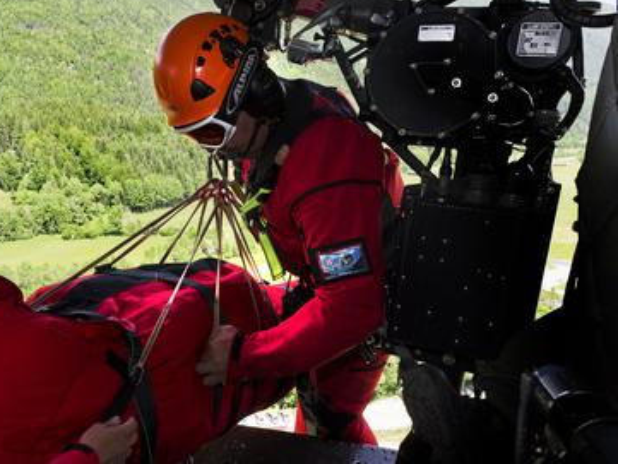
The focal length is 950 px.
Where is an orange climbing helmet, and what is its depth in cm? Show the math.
Position in the image: (206, 76)
Opposite edges: (197, 139), (214, 14)
Span in the image = sqrt((214 - 197)^2 + (139 - 14)^2) = 126 px
True span ≈ 25.7 cm
Distance from the camera = focal length * true span / span in the image = 950 * 25.7 / 126 = 193.8 cm
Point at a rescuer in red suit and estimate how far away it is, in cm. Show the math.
Position in the image: (295, 213)
Opposite edges: (230, 17), (363, 442)
Span in the image = sqrt((363 - 230)^2 + (442 - 17)^2) = 445 px
True span ≈ 90.0 cm
Distance from the camera = focal length * true span / span in the image = 950 * 90.0 / 445 = 192.1 cm
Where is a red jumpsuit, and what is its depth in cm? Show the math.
Position in the image: (334, 269)
Opposite edges: (320, 434), (338, 118)
Span in the image = sqrt((338 - 320)^2 + (434 - 118)^2) = 317 px
True span ≈ 62.3 cm
Distance from the camera = focal length * true span / span in the image = 950 * 62.3 / 317 = 186.7 cm
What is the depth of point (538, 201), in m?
1.733
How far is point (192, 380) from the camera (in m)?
1.828
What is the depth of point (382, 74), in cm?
183.3
